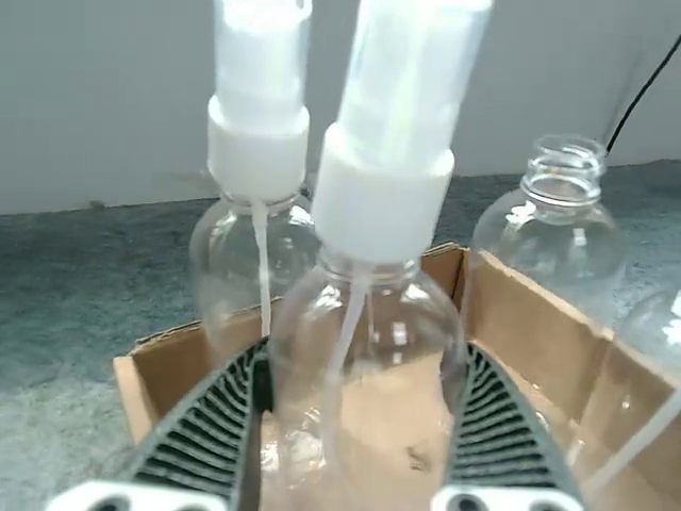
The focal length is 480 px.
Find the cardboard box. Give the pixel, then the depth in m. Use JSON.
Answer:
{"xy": [161, 373], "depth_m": 0.163}

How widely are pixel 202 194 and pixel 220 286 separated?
9.83 inches

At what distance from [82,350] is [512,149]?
34.4cm

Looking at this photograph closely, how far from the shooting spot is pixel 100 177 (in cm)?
32.7

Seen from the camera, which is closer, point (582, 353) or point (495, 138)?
point (582, 353)

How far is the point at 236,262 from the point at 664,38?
0.426 meters

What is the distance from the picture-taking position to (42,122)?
30.0 cm

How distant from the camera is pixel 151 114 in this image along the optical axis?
0.315 m

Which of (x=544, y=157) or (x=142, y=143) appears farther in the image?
(x=142, y=143)

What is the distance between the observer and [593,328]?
0.151 m

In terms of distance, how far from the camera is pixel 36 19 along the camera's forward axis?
27.0cm

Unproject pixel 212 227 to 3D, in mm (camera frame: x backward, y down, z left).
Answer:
(-117, -7, 34)

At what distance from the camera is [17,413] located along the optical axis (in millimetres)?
182

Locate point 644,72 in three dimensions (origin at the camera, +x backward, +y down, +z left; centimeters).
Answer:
(-39.8, -15.2, -24.2)

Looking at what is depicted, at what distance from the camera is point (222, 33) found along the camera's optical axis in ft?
0.289

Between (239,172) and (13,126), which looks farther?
(13,126)

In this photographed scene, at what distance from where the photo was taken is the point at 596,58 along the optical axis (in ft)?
1.247
